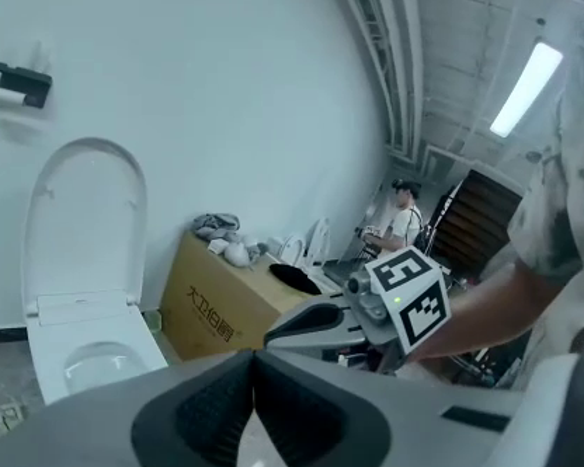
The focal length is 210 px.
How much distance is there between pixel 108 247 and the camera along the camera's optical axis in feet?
1.763

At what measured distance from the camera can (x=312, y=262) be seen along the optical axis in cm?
247.8

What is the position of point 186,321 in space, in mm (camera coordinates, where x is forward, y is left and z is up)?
(1005, 567, -490)

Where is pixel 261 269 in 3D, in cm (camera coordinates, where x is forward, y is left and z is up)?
(115.6, 16.5, -20.4)

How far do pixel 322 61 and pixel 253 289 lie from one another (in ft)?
5.180

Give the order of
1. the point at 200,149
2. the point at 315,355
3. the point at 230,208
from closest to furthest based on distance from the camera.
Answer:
the point at 315,355
the point at 200,149
the point at 230,208

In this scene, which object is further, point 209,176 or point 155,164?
point 209,176

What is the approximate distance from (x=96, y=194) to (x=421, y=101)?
9.829ft

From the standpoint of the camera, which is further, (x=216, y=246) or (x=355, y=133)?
(x=355, y=133)

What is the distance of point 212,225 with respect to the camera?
1.097 metres

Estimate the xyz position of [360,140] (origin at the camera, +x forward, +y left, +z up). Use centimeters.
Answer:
(242.1, -82.6, 109.0)

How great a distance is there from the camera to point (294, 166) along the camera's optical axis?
5.223 feet

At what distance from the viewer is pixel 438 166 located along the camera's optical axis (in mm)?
3639

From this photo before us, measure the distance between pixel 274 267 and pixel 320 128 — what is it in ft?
3.889

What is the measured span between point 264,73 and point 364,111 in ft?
5.197

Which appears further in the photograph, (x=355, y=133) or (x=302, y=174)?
(x=355, y=133)

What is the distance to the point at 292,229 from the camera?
2019 mm

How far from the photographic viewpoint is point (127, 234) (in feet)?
1.915

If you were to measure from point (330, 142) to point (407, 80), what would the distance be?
134.4cm

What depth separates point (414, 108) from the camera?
2278 mm

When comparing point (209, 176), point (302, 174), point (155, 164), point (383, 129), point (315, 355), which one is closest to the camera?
point (315, 355)

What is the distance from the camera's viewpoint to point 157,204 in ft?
2.804

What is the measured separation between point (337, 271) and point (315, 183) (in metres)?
2.258
